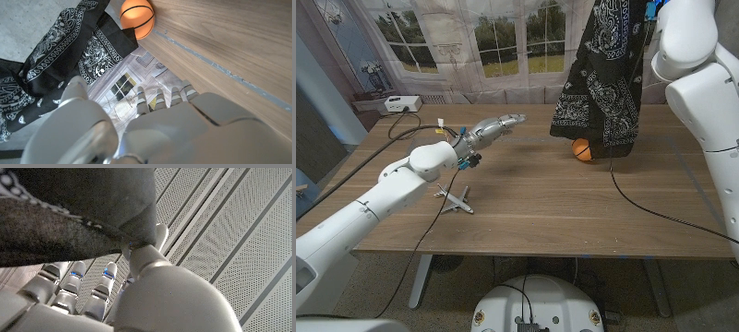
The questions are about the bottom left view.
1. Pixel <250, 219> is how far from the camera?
The depth is 1.065 m.
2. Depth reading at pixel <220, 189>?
1.195 m or so.
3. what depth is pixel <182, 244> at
About 1.146 m.
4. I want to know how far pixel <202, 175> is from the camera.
1.282 m, roughly.
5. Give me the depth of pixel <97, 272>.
Approximately 1.290 m.
